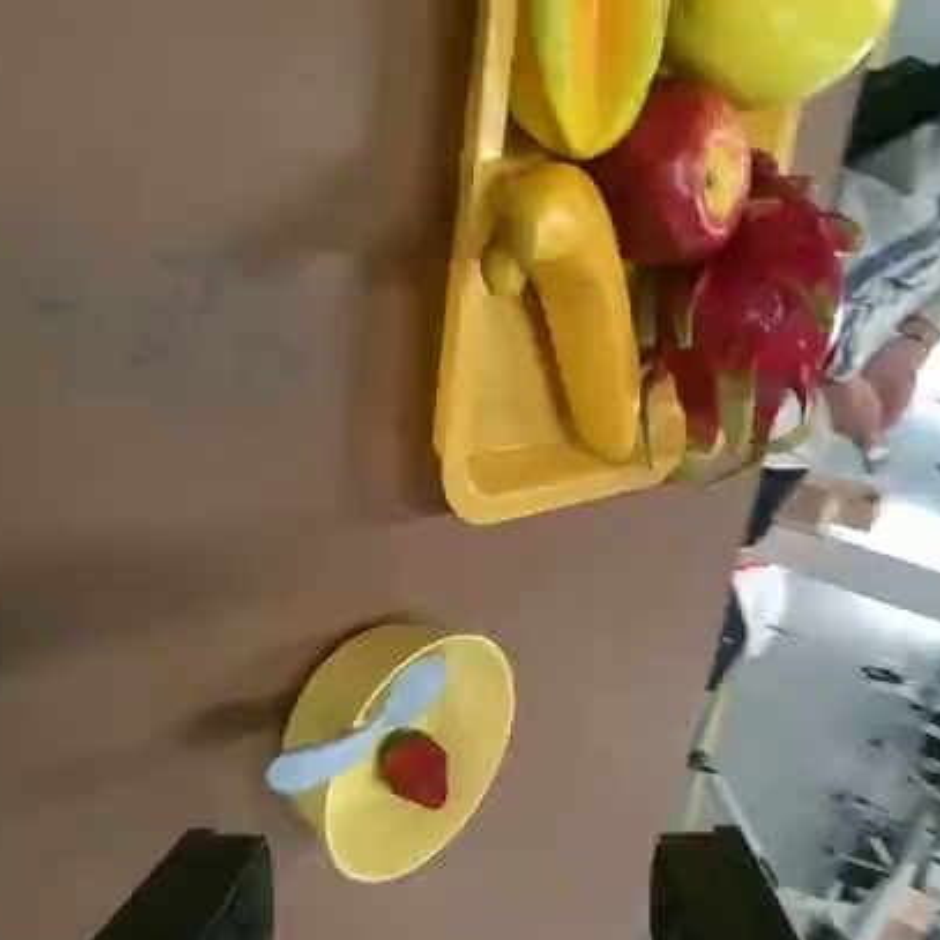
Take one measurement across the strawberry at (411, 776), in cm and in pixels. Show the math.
True span ≈ 3.2 cm
Endpoints: (401, 798), (431, 738)
Span in pixels = √((431 - 401)² + (798 - 738)²) = 67 px
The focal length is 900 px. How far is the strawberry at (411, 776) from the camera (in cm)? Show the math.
Distance = focal length × true span / span in pixels = 900 × 3.2 / 67 = 43.0 cm
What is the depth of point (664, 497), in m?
0.596
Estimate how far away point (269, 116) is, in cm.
29.5
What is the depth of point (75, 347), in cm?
26.9
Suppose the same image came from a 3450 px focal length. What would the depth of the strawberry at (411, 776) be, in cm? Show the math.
Distance = focal length × true span / span in pixels = 3450 × 3.2 / 67 = 164.8 cm
